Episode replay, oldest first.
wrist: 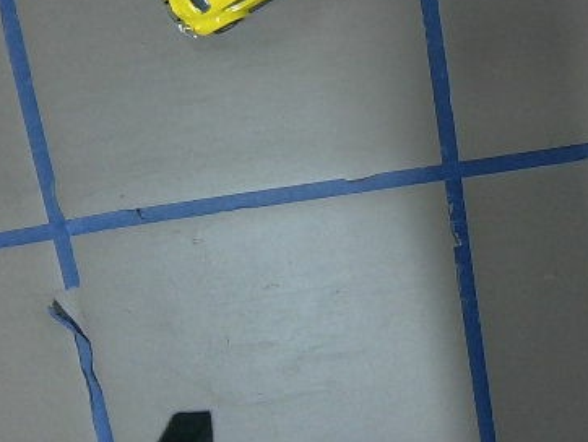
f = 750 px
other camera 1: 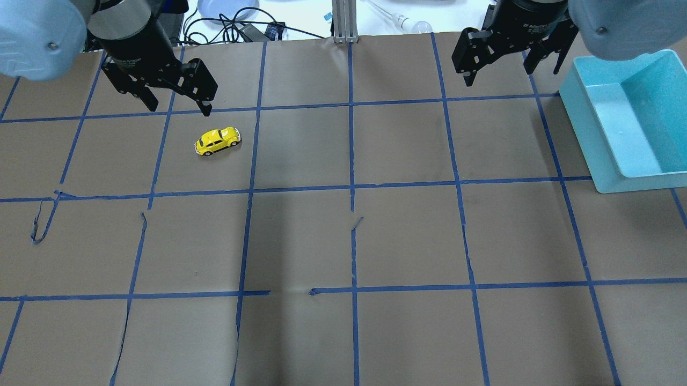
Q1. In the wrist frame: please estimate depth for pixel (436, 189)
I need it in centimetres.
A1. ~44.5cm

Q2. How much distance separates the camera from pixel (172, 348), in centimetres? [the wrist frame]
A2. ~48.9cm

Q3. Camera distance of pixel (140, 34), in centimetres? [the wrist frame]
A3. ~44.4cm

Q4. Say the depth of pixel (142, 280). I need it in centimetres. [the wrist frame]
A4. ~48.1cm

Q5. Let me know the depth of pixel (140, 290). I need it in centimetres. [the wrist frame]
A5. ~48.2cm

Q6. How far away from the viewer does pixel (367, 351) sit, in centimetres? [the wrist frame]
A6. ~47.5cm

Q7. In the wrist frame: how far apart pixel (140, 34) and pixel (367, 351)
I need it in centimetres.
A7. ~23.5cm

